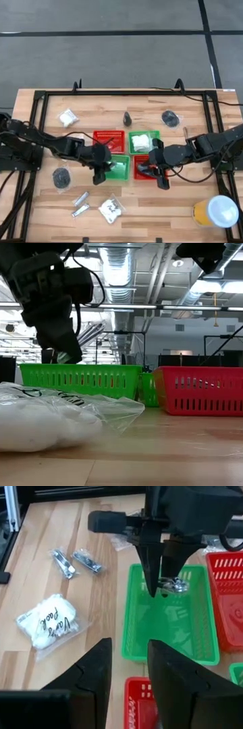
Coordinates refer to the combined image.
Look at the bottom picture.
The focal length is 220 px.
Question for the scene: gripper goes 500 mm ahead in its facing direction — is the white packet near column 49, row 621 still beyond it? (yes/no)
no
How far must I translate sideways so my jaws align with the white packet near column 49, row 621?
left by 103 mm
